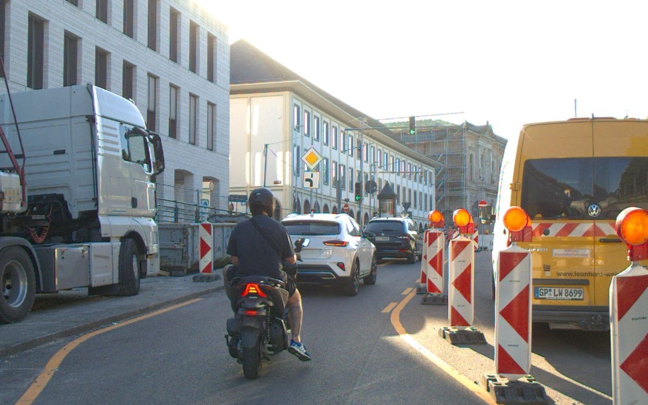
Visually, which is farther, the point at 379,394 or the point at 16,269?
the point at 16,269

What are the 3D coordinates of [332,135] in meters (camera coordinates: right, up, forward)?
(0.70, 5.46, 70.09)

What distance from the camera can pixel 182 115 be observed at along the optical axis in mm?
41563

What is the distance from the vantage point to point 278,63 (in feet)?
245

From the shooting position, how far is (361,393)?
6.94 m

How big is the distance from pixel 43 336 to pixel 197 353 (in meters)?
1.86

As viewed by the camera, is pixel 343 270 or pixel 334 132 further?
pixel 334 132

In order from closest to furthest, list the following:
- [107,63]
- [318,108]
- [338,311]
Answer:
1. [338,311]
2. [107,63]
3. [318,108]

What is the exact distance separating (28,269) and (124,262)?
9.38ft

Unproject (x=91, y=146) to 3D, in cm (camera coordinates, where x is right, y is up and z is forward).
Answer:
(-389, 90, 1353)

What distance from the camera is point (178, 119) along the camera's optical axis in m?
41.5

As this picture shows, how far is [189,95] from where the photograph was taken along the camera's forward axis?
42.6m

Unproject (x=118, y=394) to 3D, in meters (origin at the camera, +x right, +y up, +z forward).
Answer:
(-1.74, -1.54, 6.83)

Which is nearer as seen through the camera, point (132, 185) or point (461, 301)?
point (461, 301)

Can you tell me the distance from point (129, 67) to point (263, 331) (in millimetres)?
31126

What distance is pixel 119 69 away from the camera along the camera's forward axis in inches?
1384

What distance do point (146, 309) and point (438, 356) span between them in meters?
5.12

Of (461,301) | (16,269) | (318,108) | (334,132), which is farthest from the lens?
(334,132)

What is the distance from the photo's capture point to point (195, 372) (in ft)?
25.2

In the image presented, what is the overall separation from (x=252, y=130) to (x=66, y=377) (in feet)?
175

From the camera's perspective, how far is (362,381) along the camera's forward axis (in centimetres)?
736

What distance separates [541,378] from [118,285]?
831 centimetres

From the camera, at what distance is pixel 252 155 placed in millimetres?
60272
